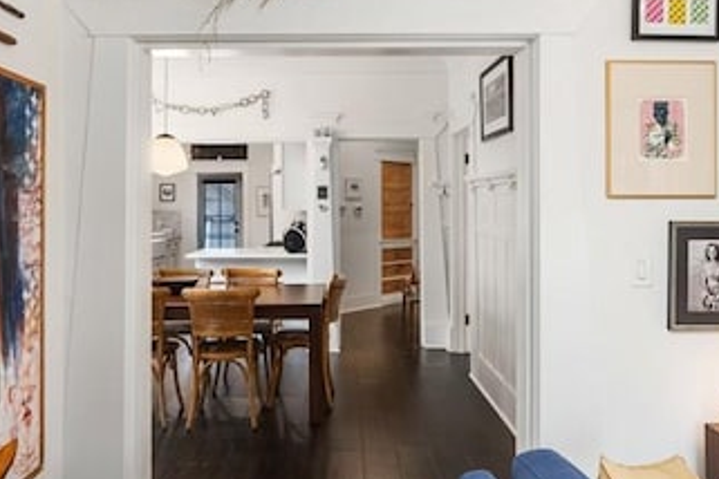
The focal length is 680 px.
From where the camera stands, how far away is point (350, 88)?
21.9 ft

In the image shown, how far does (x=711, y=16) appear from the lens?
2432 mm

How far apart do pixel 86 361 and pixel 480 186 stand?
3.39 metres

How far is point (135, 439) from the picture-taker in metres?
2.61

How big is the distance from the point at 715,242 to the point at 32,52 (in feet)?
8.21

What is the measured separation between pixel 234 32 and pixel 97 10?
0.51 meters

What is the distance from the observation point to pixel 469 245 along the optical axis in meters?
5.76

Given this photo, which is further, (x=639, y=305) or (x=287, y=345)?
(x=287, y=345)

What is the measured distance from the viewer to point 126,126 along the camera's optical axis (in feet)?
8.19

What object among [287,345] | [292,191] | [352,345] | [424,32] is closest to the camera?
[424,32]

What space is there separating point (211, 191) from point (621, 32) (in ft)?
28.6

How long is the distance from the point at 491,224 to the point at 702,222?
2384 millimetres

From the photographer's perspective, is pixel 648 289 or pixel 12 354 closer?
pixel 12 354

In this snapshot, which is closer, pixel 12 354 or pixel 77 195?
pixel 12 354

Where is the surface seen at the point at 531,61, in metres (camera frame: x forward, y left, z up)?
(2.49, -0.65, 0.67)

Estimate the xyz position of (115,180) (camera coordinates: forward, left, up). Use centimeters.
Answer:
(250, 91, 23)

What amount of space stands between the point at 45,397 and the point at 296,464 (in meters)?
1.65

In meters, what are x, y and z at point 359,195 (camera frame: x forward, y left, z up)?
(8.72, 0.00, 0.58)

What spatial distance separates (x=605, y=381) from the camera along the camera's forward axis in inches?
100

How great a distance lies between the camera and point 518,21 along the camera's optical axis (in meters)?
2.44

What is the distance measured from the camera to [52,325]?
2.43 metres

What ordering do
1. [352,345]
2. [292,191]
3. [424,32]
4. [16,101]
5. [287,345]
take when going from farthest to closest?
1. [292,191]
2. [352,345]
3. [287,345]
4. [424,32]
5. [16,101]

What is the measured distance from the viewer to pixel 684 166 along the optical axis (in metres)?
2.48
